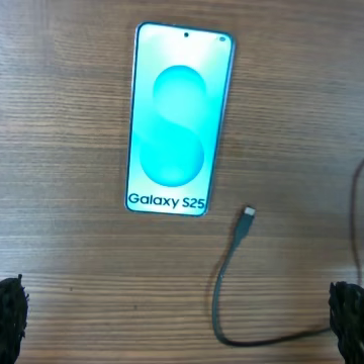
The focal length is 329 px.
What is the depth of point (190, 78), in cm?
24.0
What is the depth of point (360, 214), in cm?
30.7
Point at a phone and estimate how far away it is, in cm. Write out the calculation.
Position in the image: (179, 119)
Edges: (172, 213), (186, 27)
Size in the image = √((186 − 172)² + (213 − 27)²) = 187 px
True size ≈ 14.3 cm
Distance from the camera = focal length × true size / size in the image = 329 × 14.3 / 187 = 25.2 cm
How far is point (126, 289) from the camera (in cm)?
31.2
